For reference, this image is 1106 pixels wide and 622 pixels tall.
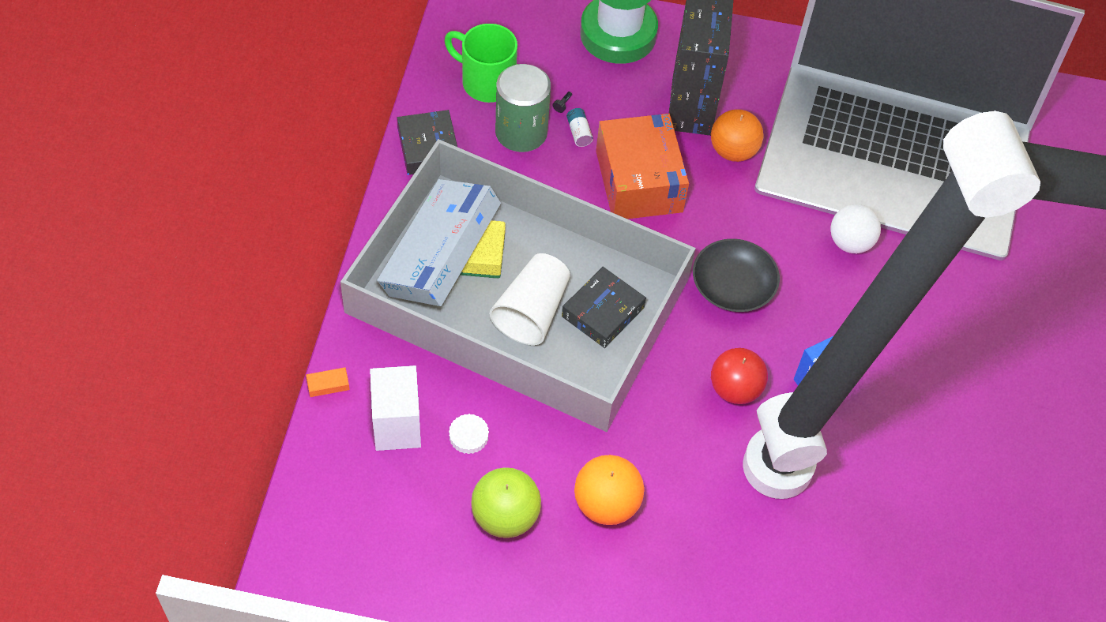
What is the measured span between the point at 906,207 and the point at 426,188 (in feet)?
2.179

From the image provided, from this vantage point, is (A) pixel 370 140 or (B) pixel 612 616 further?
(A) pixel 370 140

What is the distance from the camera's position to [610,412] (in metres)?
1.865

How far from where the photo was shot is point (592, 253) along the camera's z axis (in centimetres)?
204.9

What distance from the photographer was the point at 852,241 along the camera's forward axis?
6.654 ft

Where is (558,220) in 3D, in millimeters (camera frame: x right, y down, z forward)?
(7, -123, 2062)

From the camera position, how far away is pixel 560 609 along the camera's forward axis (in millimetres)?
1784

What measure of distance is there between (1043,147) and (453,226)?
0.796 meters

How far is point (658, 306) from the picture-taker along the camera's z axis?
2010mm

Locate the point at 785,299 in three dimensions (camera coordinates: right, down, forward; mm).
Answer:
(311, -15, 2029)

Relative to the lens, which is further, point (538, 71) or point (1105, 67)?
point (1105, 67)

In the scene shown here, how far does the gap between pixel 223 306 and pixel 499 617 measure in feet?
3.902

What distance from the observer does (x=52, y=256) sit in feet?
9.215

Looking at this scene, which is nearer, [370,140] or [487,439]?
[487,439]

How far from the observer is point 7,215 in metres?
2.852

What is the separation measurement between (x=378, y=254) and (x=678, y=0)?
1.445m

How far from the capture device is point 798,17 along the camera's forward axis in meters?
3.215
